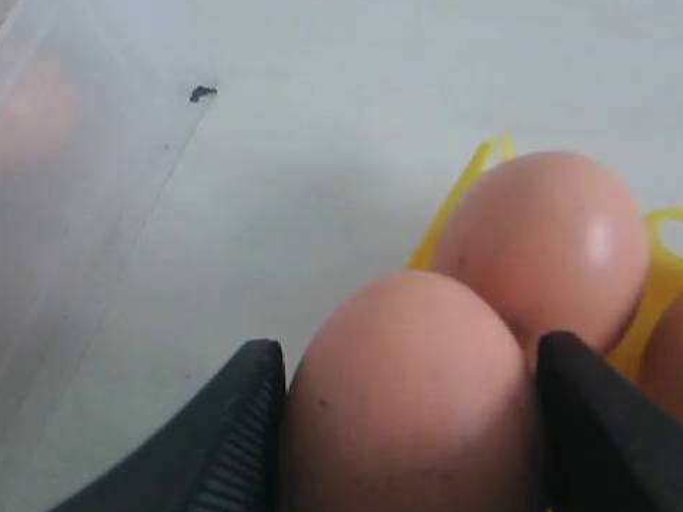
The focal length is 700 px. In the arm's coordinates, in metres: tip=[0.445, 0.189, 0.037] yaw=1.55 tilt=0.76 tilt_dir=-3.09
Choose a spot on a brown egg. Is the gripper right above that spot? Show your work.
Brown egg: at (411, 428)
Spot straight below the gripper: (408, 389)
Gap right in the image ≈ 0.001 m
Gap up in the image ≈ -0.009 m
Image right, in the arm's axes = (cos(yaw), sin(yaw)) = (cos(1.55), sin(1.55)) = (0.021, 1.000)
Image up, in the arm's axes = (-sin(yaw), cos(yaw)) = (-1.000, 0.021)
Move = gap right × image right + gap up × image up = 0.001 × (0.021, 1.000) + (-0.009) × (-1.000, 0.021) = (0.009, 0.001) m
Goal = tip + move = (0.445, 0.189) + (0.009, 0.001) = (0.454, 0.190) m
Length of the move = √(0.009² + 0.001²) = 0.009 m
Lined up (within 0.02 m)? 0.009 < 0.02, so yes
